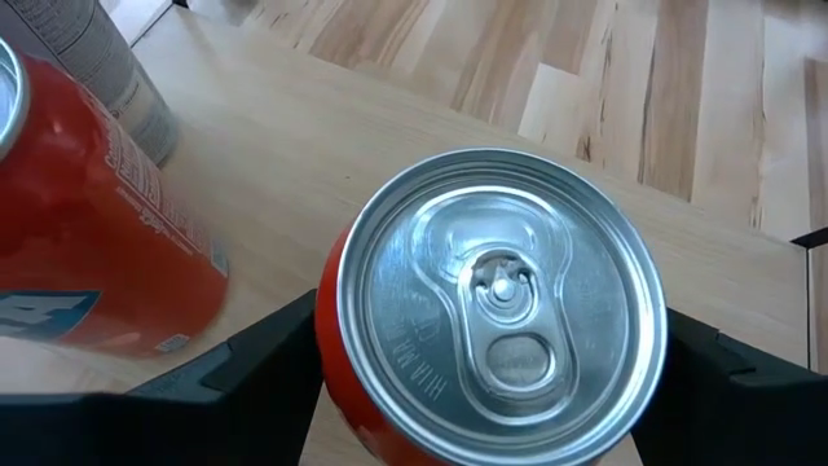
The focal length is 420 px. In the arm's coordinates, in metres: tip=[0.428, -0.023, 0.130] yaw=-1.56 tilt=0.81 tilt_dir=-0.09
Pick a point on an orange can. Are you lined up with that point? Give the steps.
Orange can: pixel (490, 311)
Going straight down, the gripper lands at: (455, 309)
Error right in the image: about 0.001 m
Error up in the image: about -0.010 m
Image right, in the arm's axes = (cos(yaw), sin(yaw)) = (cos(-1.56), sin(-1.56)) = (0.011, -1.000)
Image up, in the arm's axes = (-sin(yaw), cos(yaw)) = (1.000, 0.011)
Move = error right * image right + error up * image up = 0.001 * (0.011, -1.000) + (-0.010) * (1.000, 0.011) = (-0.010, -0.001) m
Target = tip + move = (0.428, -0.023) + (-0.010, -0.001) = (0.418, -0.024) m
Length of the move = sqrt((-0.010)^2 + (-0.001)^2) = 0.010 m
Lined up (within 0.02 m)? 0.010 < 0.02, so yes
